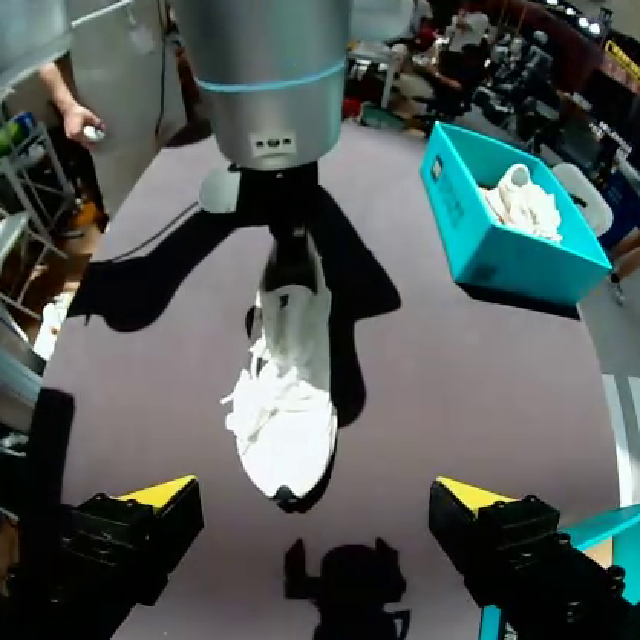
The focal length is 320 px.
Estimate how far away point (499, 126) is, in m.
2.713
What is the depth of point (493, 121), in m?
2.791
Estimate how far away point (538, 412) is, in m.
0.408
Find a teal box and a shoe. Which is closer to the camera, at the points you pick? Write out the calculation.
Teal box: pixel (490, 256), depth ~ 42.4 cm
Shoe: pixel (280, 421), depth ~ 31.6 cm
Comparison: 31.6 < 42.4
Answer: shoe
